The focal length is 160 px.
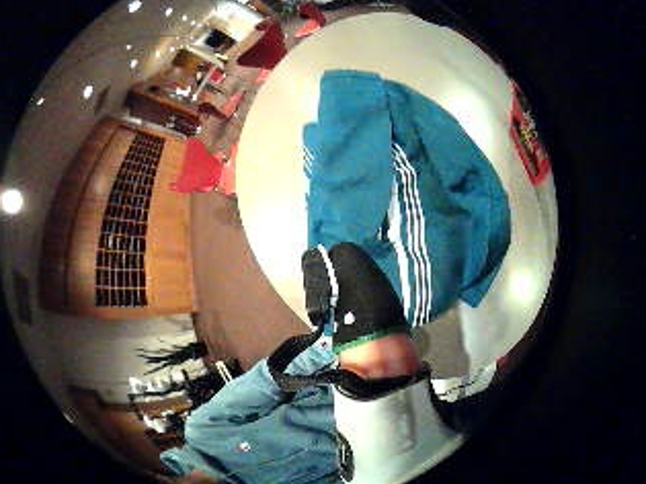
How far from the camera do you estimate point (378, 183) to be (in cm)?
18.2

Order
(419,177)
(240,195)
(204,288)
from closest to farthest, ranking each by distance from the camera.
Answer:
(419,177)
(240,195)
(204,288)

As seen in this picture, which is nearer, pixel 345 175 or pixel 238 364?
pixel 345 175

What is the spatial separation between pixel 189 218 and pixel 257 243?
11.066 feet

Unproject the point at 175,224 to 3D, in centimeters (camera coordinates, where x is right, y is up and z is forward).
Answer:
(-287.2, 31.1, 225.7)

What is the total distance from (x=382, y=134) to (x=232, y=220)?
1.688m

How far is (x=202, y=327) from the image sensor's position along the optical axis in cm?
192.9

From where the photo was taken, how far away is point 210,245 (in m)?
1.804

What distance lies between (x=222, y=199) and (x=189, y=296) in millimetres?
1864

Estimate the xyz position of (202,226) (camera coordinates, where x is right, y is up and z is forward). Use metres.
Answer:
(-1.872, 0.225, 2.016)

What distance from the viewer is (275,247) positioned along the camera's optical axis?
0.281m

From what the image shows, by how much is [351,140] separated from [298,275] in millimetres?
218

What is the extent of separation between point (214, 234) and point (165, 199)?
206.9 cm

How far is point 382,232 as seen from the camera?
180mm

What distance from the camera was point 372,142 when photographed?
18.4 cm

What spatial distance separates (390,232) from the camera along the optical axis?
173 mm

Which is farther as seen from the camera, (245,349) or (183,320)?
(183,320)

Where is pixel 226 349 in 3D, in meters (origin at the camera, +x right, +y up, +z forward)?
(-1.114, -1.393, 1.514)

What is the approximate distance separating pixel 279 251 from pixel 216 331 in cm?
224.9

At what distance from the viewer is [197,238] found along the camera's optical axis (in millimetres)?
2098

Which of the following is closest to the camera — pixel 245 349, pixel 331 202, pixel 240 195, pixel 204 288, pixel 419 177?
pixel 419 177

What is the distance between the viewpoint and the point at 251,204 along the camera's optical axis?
0.328m

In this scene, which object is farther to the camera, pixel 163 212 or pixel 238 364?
pixel 163 212
